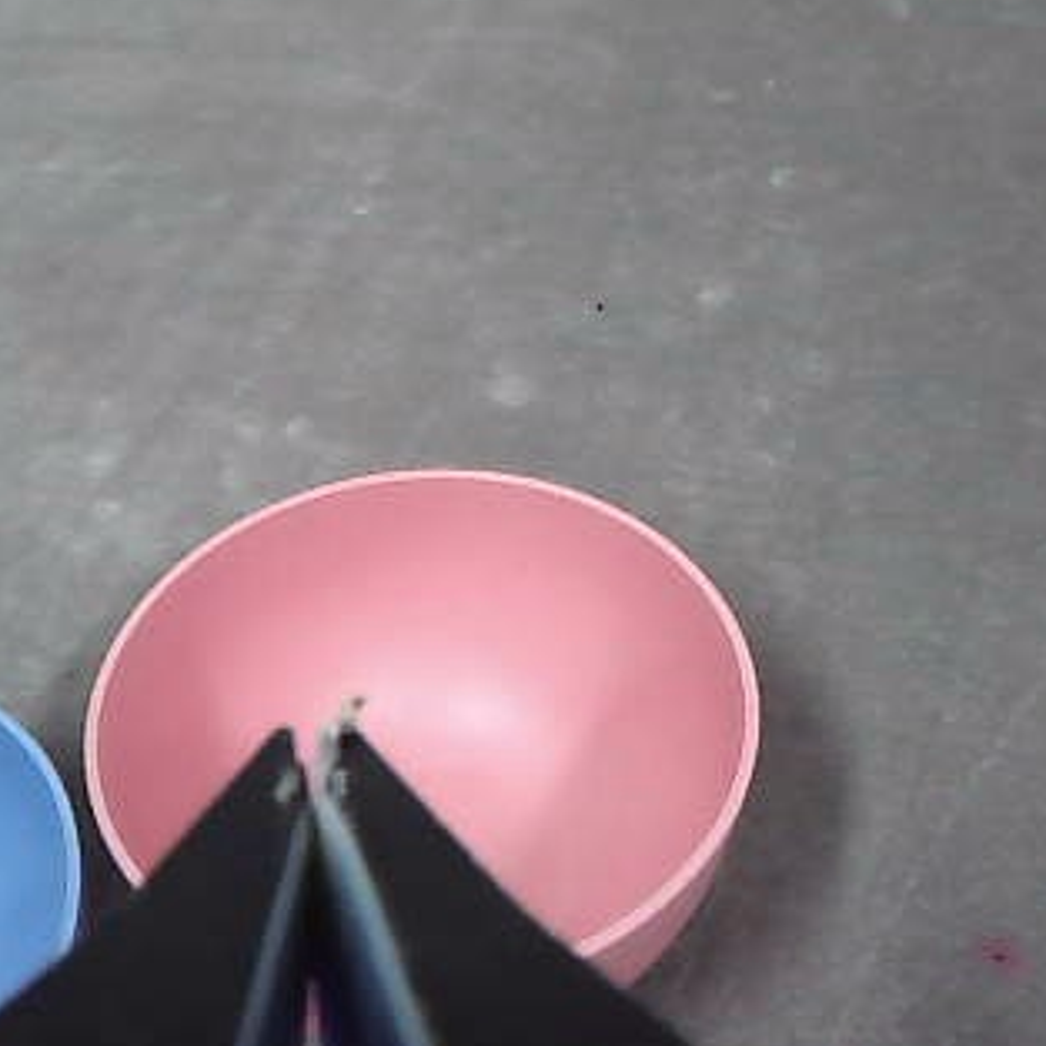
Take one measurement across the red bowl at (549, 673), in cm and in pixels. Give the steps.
Physical span ≈ 14.8 cm
Edges: (117, 636), (753, 764)
Apparent span = √((753 - 117)² + (764 - 636)²) = 649 px
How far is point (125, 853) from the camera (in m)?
0.315
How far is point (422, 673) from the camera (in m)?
0.409
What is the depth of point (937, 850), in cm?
36.9
